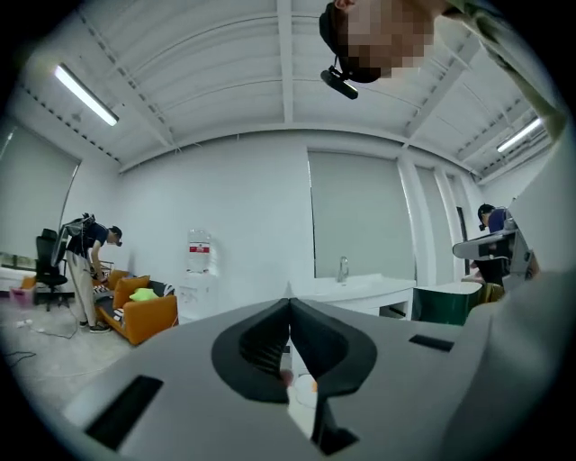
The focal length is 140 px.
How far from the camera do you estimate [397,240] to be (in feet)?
4.92

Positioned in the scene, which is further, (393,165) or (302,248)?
(393,165)

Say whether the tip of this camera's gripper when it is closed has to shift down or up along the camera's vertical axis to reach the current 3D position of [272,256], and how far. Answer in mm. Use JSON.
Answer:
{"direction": "down", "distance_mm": 193}

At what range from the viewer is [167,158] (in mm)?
1682

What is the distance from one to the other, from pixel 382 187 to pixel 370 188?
0.21 meters

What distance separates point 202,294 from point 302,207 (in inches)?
53.07

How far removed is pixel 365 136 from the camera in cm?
161.0

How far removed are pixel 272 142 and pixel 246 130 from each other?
39.7 centimetres

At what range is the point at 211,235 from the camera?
1.40 meters

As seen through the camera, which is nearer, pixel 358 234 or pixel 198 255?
pixel 198 255

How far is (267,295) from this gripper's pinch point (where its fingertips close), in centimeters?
135.7

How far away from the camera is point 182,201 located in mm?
1527

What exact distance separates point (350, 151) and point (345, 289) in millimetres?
1856

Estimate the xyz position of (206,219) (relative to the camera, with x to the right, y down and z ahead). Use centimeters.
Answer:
(-95.4, -15.6, 147.3)

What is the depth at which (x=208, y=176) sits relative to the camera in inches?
62.12

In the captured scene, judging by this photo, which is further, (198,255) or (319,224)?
(319,224)

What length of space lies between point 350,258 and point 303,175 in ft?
3.70

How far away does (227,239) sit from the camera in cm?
142.7

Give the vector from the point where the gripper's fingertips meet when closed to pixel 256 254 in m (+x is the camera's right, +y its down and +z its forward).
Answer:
(-0.333, 0.178, 1.283)

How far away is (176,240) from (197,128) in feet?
5.47

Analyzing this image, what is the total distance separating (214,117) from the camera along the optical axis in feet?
4.62

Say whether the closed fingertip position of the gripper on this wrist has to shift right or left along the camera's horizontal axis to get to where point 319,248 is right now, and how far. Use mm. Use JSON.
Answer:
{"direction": "right", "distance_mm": 347}

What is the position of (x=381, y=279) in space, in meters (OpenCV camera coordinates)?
(0.946, 0.476, 1.169)

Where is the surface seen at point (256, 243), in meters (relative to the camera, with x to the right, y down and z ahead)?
(-0.318, 0.119, 1.413)

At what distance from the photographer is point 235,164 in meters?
1.59
